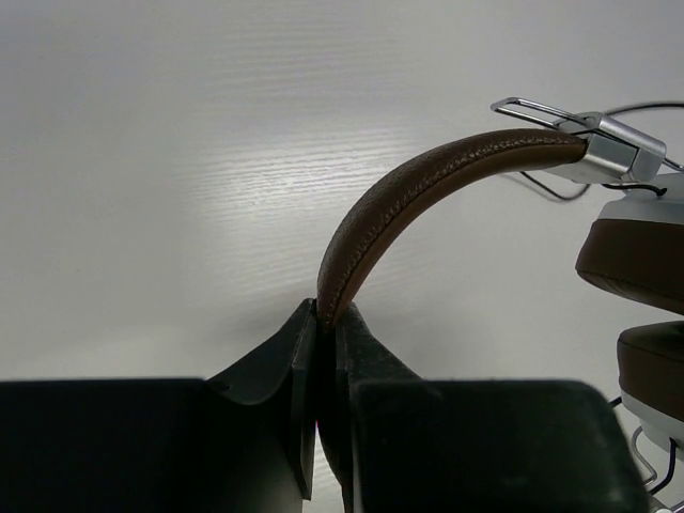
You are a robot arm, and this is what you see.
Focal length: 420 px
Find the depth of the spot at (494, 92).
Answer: ~332 mm
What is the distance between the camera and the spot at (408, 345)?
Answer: ~287 mm
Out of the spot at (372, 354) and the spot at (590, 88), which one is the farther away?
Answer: the spot at (590, 88)
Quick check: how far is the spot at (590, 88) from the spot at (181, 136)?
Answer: ~348 mm
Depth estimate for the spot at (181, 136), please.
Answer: ~249 mm
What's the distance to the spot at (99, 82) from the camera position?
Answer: ~236 mm
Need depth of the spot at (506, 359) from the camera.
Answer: ~312 mm
